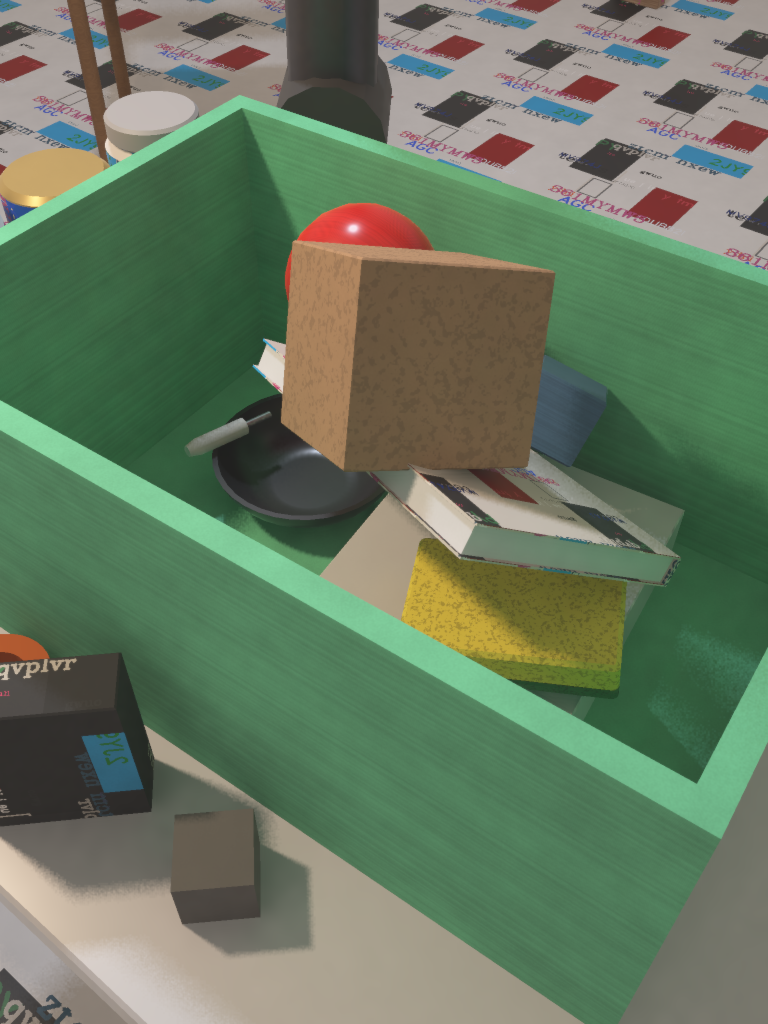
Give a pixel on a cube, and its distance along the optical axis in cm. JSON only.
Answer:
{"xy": [565, 411], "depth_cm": 48.4}

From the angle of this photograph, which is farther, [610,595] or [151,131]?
[151,131]

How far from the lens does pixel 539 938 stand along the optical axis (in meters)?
0.361

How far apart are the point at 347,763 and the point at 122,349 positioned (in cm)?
28.3

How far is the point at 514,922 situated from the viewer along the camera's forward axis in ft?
1.198

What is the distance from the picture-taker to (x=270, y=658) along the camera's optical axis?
1.143 feet

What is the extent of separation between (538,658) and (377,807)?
90mm

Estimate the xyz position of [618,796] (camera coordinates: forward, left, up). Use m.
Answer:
(0.273, -0.064, -0.078)

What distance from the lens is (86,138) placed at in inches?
85.08

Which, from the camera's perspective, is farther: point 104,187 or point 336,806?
point 104,187

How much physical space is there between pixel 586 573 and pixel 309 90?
0.339 m

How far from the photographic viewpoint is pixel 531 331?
37.7cm

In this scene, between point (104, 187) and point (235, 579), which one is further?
point (104, 187)

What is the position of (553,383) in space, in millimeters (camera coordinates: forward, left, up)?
(481, -81, 62)

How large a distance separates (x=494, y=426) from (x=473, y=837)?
15.0 cm

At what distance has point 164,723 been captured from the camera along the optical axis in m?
0.456

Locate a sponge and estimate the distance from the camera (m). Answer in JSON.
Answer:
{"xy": [521, 620], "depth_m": 0.423}

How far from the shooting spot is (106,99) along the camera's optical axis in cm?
229.1

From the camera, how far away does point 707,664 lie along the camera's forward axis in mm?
496
